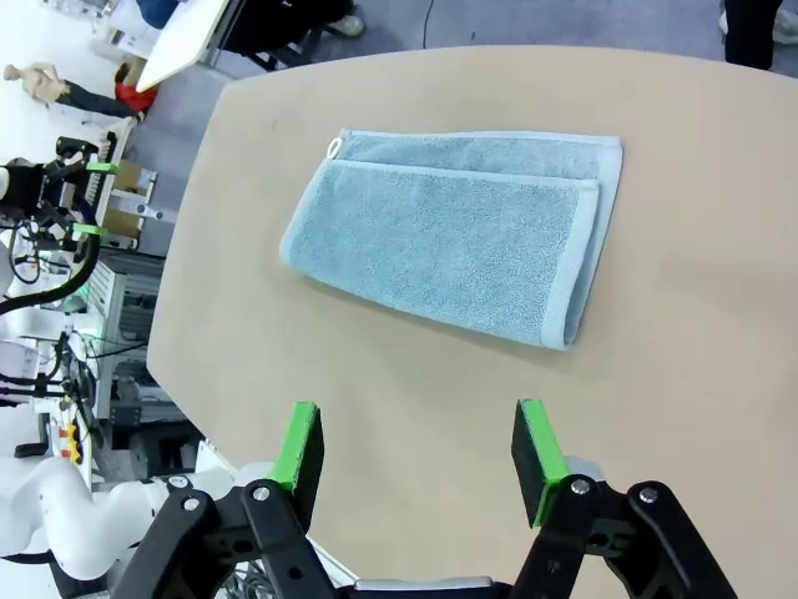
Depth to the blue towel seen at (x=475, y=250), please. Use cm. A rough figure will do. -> Somewhere near 41 cm.
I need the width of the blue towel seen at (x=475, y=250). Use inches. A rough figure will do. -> I'd put it at 6 in.
